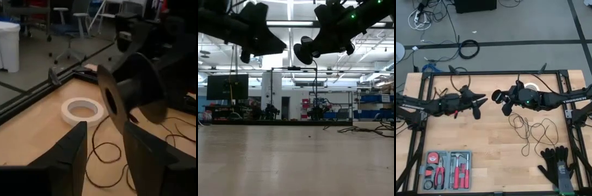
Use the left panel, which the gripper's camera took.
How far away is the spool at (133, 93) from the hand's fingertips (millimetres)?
47 mm.
